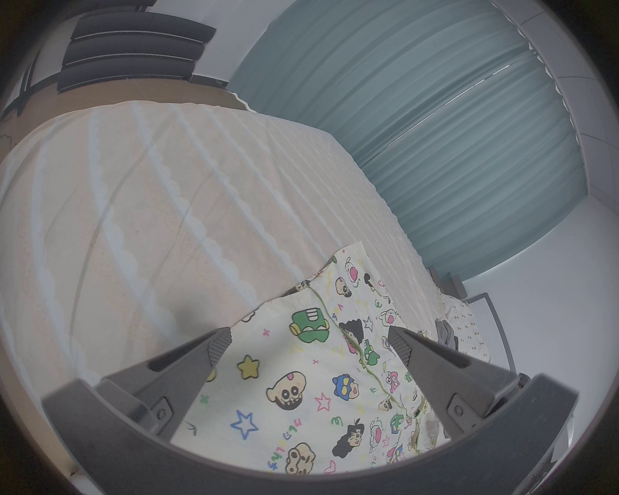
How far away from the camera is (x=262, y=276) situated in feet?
0.61

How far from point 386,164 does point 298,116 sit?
87.3 cm

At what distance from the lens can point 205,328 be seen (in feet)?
0.39

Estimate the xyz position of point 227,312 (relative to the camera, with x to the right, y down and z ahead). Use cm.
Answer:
(-7.5, 5.9, 13.8)

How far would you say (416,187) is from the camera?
1212 mm

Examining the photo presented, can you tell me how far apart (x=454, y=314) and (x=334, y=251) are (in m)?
1.42

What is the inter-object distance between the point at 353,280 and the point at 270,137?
15.73 inches

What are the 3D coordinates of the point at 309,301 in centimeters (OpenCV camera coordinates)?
(0.2, 6.9, 20.7)

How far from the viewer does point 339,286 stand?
0.865 feet

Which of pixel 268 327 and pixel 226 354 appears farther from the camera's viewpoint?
pixel 268 327

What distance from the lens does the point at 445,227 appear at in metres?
1.26

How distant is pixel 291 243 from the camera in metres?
0.25

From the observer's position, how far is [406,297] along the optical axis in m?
0.51

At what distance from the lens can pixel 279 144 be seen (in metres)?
0.39

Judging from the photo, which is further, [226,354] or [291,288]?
[291,288]

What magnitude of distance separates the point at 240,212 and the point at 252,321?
0.13 metres

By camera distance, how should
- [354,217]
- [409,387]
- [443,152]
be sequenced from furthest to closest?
1. [443,152]
2. [354,217]
3. [409,387]

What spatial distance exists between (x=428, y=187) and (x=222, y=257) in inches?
62.06

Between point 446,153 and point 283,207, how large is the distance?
1500mm

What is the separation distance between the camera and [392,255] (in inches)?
23.59

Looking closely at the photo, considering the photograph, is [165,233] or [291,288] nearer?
[165,233]

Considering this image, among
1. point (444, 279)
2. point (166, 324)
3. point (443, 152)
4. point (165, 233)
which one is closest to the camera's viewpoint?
point (166, 324)

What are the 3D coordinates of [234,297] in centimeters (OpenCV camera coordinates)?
(-7.1, 4.9, 15.0)
